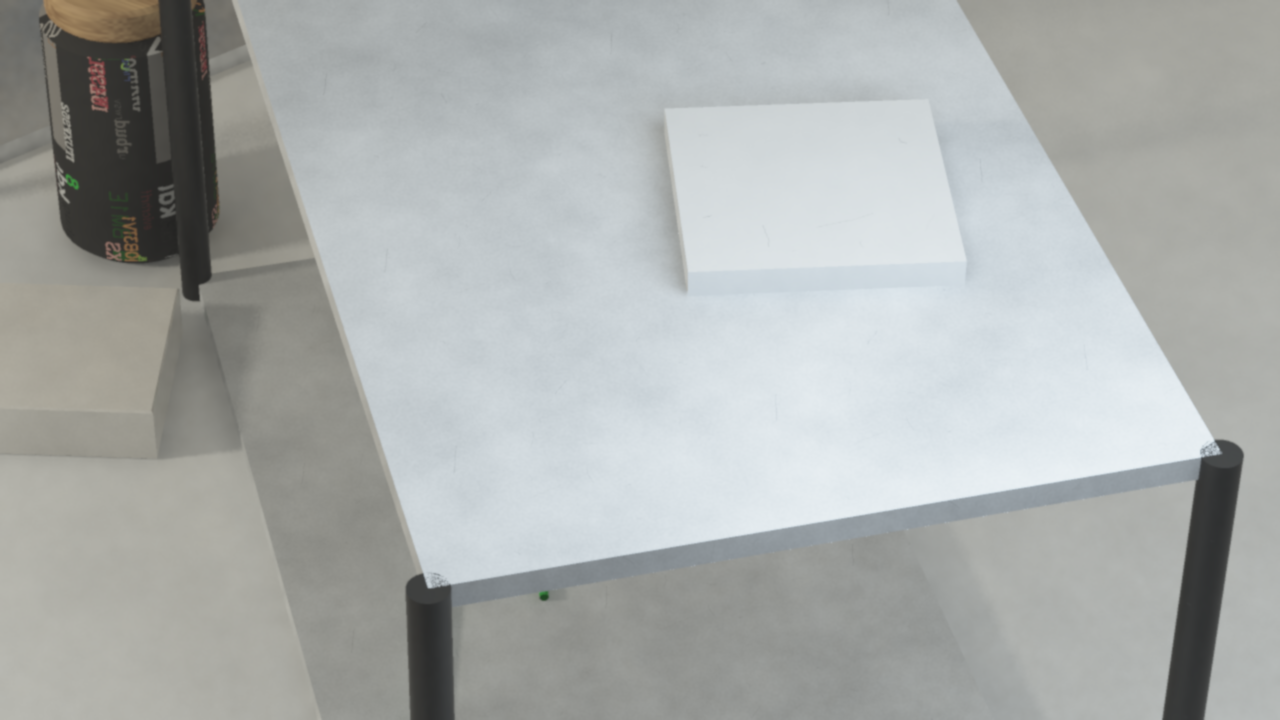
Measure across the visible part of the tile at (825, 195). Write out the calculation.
Physical span ≈ 8.8 cm
Edge pixels: (674, 202), (949, 191)
Apparent span = √((949 − 674)² + (202 − 191)²) = 275 px
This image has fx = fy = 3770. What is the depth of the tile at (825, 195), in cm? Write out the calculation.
Distance = focal length × physical span ÷ apparent span = 3770 × 8.8 ÷ 275 = 120.6 cm
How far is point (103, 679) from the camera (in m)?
1.408
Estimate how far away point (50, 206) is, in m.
1.634
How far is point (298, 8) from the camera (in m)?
1.286
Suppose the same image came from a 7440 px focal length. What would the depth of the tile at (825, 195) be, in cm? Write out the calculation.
Distance = focal length × physical span ÷ apparent span = 7440 × 8.8 ÷ 275 = 238.1 cm
